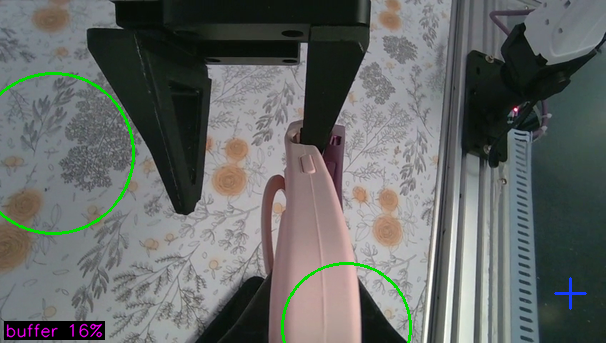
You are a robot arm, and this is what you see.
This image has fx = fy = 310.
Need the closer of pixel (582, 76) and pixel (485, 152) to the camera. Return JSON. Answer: {"result": "pixel (485, 152)"}
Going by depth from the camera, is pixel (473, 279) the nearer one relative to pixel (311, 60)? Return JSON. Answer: {"result": false}
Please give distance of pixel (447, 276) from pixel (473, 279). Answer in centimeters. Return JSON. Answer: {"result_cm": 3.6}
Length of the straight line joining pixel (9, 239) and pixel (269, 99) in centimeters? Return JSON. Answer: {"result_cm": 31.0}
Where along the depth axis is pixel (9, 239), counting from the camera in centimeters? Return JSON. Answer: {"result_cm": 29.5}
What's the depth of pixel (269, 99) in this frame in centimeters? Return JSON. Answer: {"result_cm": 41.4}
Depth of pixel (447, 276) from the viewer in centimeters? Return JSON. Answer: {"result_cm": 38.2}
